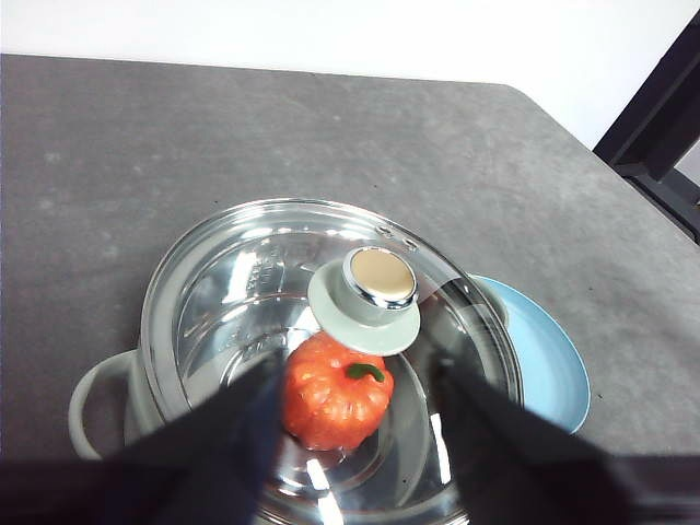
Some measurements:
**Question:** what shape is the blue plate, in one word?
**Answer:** round

**Question:** Need depth of the orange-red pumpkin at pixel (333, 391) from the camera. Round it.
**Answer:** 0.32 m.

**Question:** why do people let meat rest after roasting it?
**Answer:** resting helps the meat hold on to its juices when it's cut.

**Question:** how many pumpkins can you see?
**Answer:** just one

**Question:** i need the depth for the point at (331, 96)
Round it.
**Answer:** 0.82 m.

**Question:** Depth estimate for the point at (73, 198), please. Round it.
**Answer:** 0.49 m.

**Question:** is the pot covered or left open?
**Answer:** it's covered with a clear lid.

**Question:** How far are the orange-red pumpkin at pixel (333, 391) and the point at (580, 477) from each other? Round it.
**Answer:** 0.27 m.

